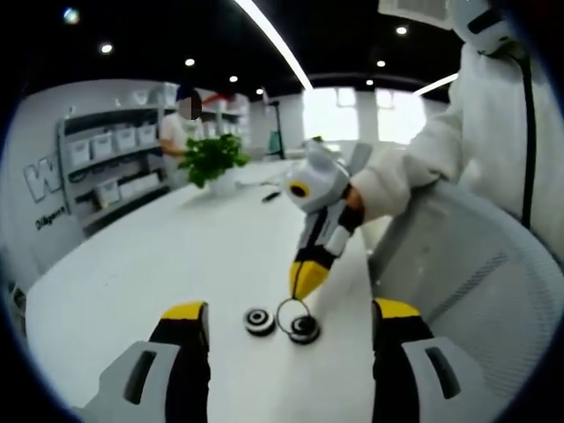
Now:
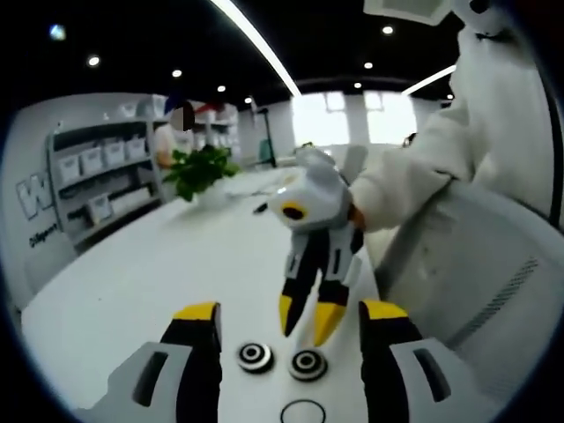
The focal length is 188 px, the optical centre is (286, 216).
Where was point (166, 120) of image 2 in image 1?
[176, 108]
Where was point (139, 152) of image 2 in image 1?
[150, 139]
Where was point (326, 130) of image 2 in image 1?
[336, 125]
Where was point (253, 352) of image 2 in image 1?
[258, 316]
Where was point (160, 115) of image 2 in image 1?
[172, 102]
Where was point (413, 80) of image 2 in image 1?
[426, 81]
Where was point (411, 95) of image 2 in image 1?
[422, 96]
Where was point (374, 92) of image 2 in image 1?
[386, 90]
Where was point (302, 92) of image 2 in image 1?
[314, 86]
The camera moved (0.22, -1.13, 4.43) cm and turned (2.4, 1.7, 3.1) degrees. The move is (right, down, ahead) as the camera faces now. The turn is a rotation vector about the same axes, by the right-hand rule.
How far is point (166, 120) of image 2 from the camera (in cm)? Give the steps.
In image 1: (176, 108)
Lens distortion: too large to triangulate
Depth by eye ≈ 202.8 cm
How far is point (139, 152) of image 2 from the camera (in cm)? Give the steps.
In image 1: (150, 139)
Lens distortion: too large to triangulate
Depth by eye ≈ 165.8 cm
